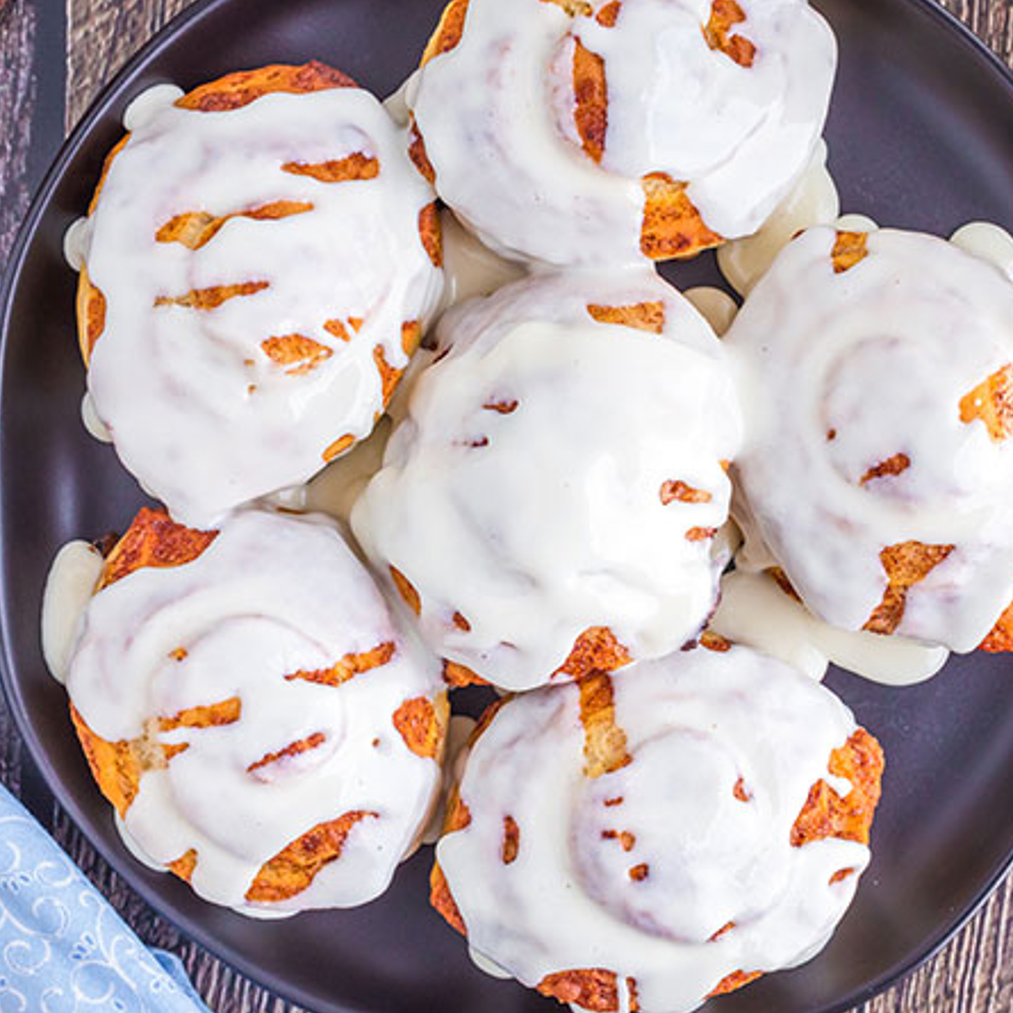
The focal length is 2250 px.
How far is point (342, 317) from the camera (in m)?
0.427
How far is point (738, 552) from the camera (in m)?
0.462
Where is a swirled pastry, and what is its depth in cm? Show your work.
Location: (253, 281)
Opposite edges: (185, 522), (313, 62)
Size in the image = √((313 - 185)² + (522 - 62)²) = 477 px
True size ≈ 9.1 cm
Depth = focal length · true size / size in the image = 2250 · 9.1 / 477 = 42.9 cm
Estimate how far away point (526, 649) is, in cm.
43.2
